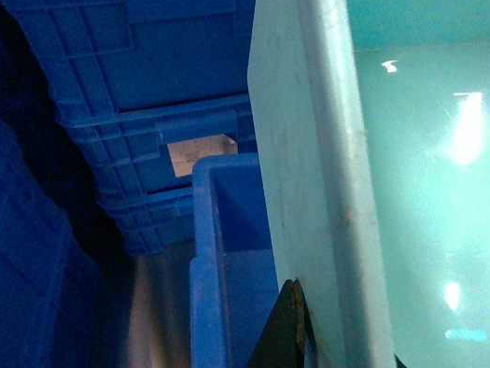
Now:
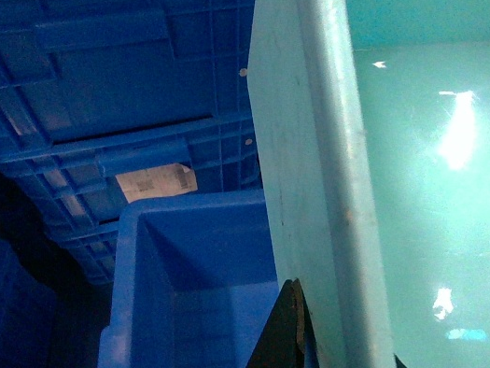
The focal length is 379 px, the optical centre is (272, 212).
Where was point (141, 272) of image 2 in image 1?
[215, 217]
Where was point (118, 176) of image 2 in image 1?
[170, 145]
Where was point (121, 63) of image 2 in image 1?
[190, 35]
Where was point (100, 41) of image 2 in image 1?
[176, 13]
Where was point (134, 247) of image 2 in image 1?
[211, 194]
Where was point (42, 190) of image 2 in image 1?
[103, 157]
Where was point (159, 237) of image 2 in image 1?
[222, 193]
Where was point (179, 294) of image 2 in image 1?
[227, 255]
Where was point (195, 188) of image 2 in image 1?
hidden
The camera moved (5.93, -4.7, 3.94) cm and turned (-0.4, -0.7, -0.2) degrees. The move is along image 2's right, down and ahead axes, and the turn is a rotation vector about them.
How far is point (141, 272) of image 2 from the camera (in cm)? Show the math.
Match in image 1: (215, 217)
Lens distortion: small
Corrected for the turn = (215, 217) rotated by (0.4, 0.7, 0.2) degrees = (220, 214)
Shift in x = 220 - 141 = 79 px
Pixels from centre = 220 - 272 = -52 px
Depth = (focal length * move right - pixels from centre * move ahead) / shift = (379 * 5.93 - (-52) * 3.94) / 79 = (2247.47 - (-204.88)) / 79 = 2452.35 / 79 = 31.0 cm
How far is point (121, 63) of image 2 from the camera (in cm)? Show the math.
Match in image 1: (190, 35)
Lens distortion: small
Corrected for the turn = (190, 35) rotated by (0.4, 0.7, 0.2) degrees = (195, 32)
Shift in x = 195 - 121 = 74 px
Pixels from centre = 195 - 272 = -77 px
Depth = (focal length * move right - pixels from centre * move ahead) / shift = (379 * 5.93 - (-77) * 3.94) / 74 = (2247.47 - (-303.38)) / 74 = 2550.85 / 74 = 34.5 cm
